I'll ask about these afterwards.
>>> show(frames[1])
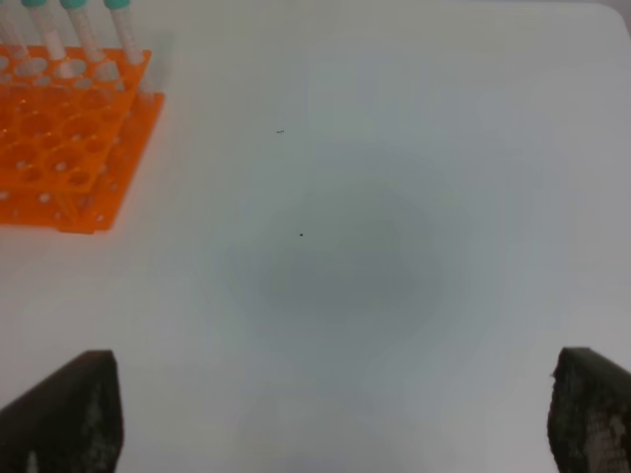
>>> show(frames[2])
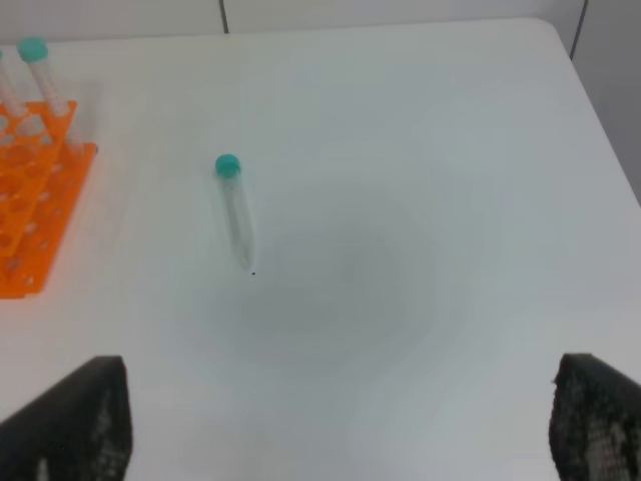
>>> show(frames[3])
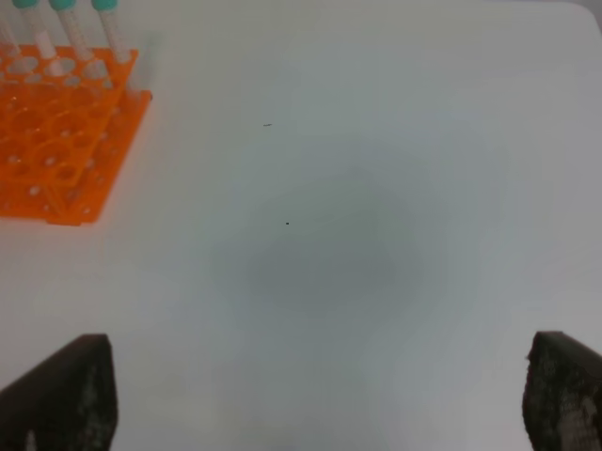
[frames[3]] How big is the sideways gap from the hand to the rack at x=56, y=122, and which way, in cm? That's 18.2 centimeters left.
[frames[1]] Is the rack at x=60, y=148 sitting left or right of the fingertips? Should be left.
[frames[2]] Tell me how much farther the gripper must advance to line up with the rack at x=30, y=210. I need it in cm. Estimated 30.7 centimeters.
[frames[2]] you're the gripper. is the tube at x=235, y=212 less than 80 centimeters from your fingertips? Yes.
